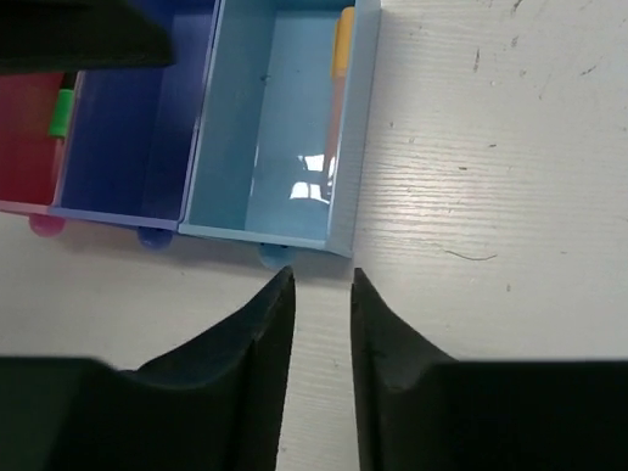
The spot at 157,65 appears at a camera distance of 0.200 m.
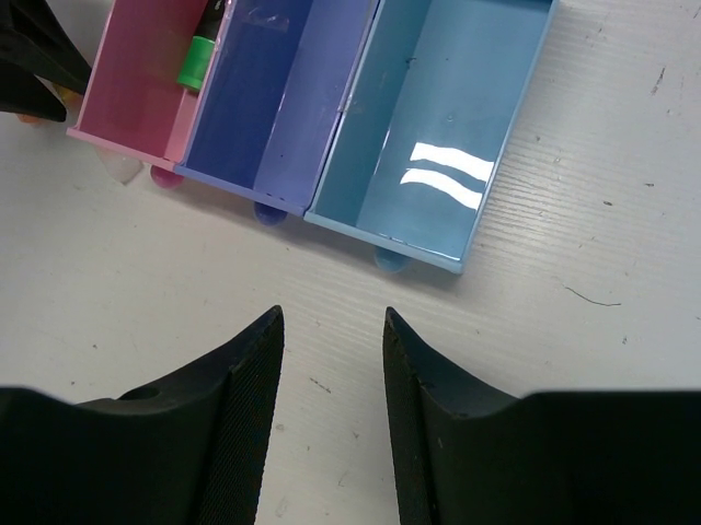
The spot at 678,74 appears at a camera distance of 0.222 m.
